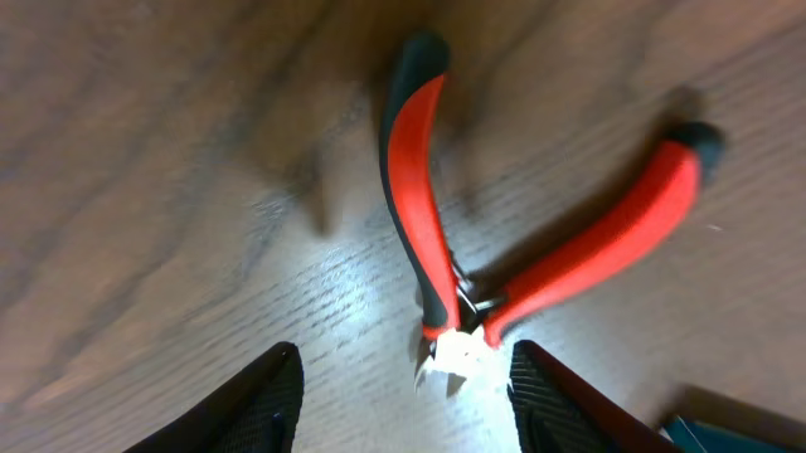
Pointing the fingers straight at the red-handled pliers located at [422, 203] calls for a shift of 6 mm right and 35 mm up.
In the pointing direction, the distance still to close between the jaws and the red-handled pliers located at [422, 203] is 21 mm.
